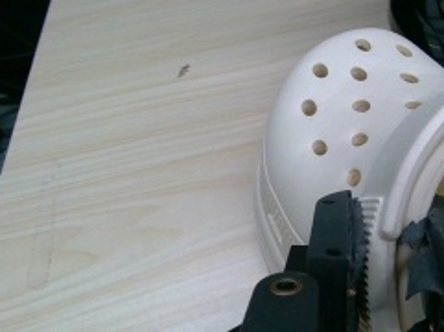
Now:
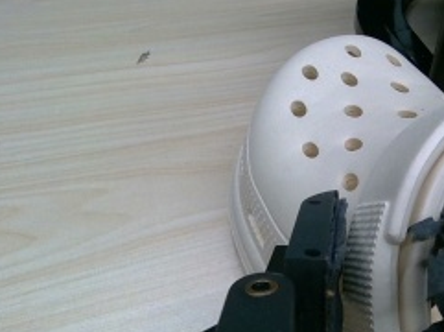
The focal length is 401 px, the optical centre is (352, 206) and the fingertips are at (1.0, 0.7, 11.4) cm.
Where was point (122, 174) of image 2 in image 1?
[171, 189]
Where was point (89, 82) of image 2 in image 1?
[135, 99]
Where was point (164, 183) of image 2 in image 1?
[211, 196]
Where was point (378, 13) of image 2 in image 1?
[411, 4]
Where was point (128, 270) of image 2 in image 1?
[183, 284]
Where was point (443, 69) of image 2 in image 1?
out of view
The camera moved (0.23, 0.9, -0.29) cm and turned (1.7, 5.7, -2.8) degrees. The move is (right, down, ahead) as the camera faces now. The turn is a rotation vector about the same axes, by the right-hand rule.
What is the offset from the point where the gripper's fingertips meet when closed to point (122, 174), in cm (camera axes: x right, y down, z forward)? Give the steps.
In image 1: (171, 189)
Lens distortion: small
Corrected for the turn = (171, 189) rotated by (-1.7, -5.7, 2.8) degrees = (122, 190)
Shift in y = 190 − 174 = 16 px
Pixels from centre = 190 − 206 = -16 px
Depth = (focal length × move down − pixels from centre × move ahead) ÷ shift = (401 × 0.9 − (-16) × (-0.29)) ÷ 16 = (360.9 − 4.64) ÷ 16 = 356.26 ÷ 16 = 22.3 cm
Right of the camera = (x − centre x) × depth ÷ focal length = (122 − 352) × 22.3 ÷ 401 = -12.8 cm
Down from the camera = (y − centre y) × depth ÷ focal length = (174 − 206) × 22.3 ÷ 401 = -1.8 cm
From the fingertips = (right, down, depth) − fingertips = (-12.8, -1.8, 22.3) − (1.0, 0.7, 11.4) = (-13.8, -2.5, 10.9) cm
Is that point where the fingertips would close? no
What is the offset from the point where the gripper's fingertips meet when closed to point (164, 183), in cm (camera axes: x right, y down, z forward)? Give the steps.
In image 1: (211, 196)
Lens distortion: small
Corrected for the turn = (211, 196) rotated by (-1.7, -5.7, 2.8) degrees = (165, 200)
Shift in y = 200 − 183 = 17 px
Pixels from centre = 200 − 206 = -6 px
Depth = (focal length × move down − pixels from centre × move ahead) ÷ shift = (401 × 0.9 − (-6) × (-0.29)) ÷ 17 = (360.9 − 1.74) ÷ 17 = 359.16 ÷ 17 = 21.1 cm
Right of the camera = (x − centre x) × depth ÷ focal length = (164 − 352) × 21.1 ÷ 401 = -9.9 cm
Down from the camera = (y − centre y) × depth ÷ focal length = (183 − 206) × 21.1 ÷ 401 = -1.2 cm
From the fingertips = (right, down, depth) − fingertips = (-9.9, -1.2, 21.1) − (1.0, 0.7, 11.4) = (-10.9, -1.9, 9.7) cm
Is that point where the fingertips would close? no
